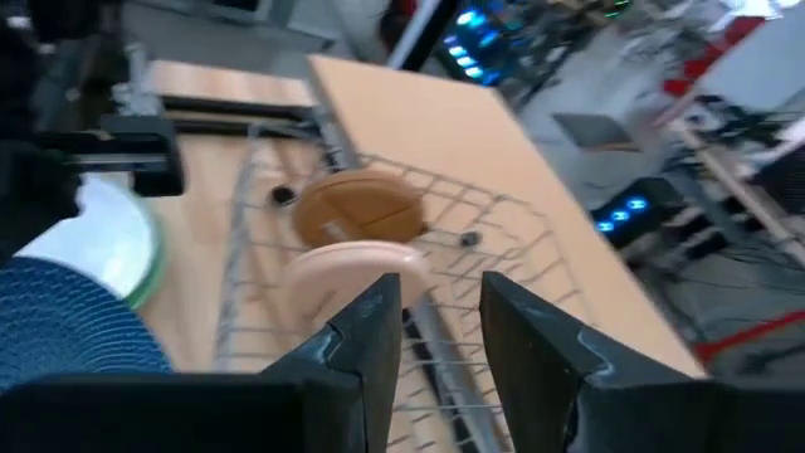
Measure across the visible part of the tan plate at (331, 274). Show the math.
Actual size: about 16.0 cm
Edges: (286, 292), (428, 264)
Size in pixels = sqrt((428 - 286)^2 + (292 - 264)^2) = 145 px
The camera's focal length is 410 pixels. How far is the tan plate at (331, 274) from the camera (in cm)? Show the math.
Distance from the camera = focal length * actual size / size in pixels = 410 * 16.0 / 145 = 45.2 cm
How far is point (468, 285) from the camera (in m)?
0.794
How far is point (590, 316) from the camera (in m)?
0.930
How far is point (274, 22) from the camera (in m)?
2.357
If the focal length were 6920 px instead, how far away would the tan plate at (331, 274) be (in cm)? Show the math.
Distance from the camera = focal length * actual size / size in pixels = 6920 * 16.0 / 145 = 763.6 cm
